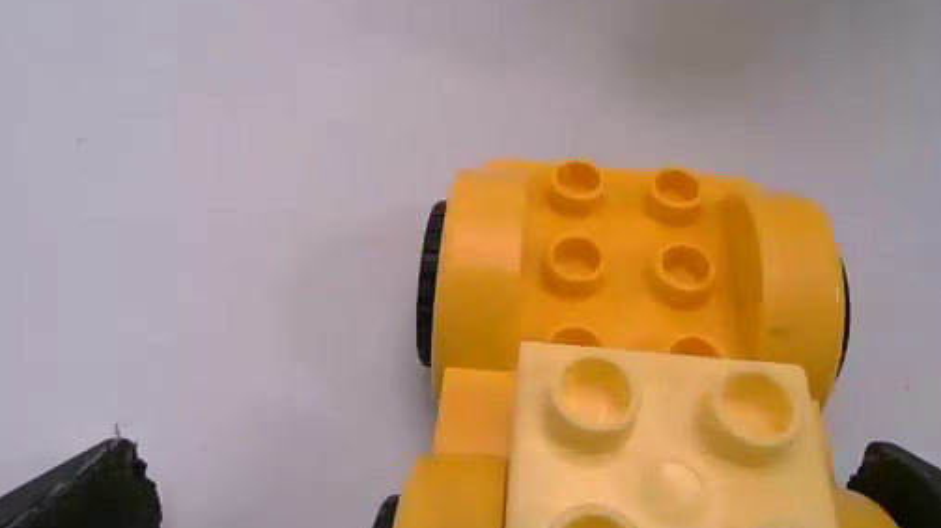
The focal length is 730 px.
<question>Before grasping the wheeled chassis at (626, 260), does the gripper need to go left? (Y/N)</question>
<answer>N</answer>
<question>What advance is still needed to bring the fingertips level with the wheeled chassis at (626, 260)? Roughly is fine.</question>
<answer>3 cm</answer>
<question>Report the depth value at the pale yellow block at (673, 493). Roughly is fine.</question>
<answer>7 cm</answer>
<question>Is the pale yellow block at (673, 493) left or right of the robot hand?</question>
<answer>right</answer>
<question>Teleop check: in the wrist view, should I jog up or down to line up with the wheeled chassis at (626, 260), and how far? Roughly is fine.</question>
<answer>2 cm up</answer>
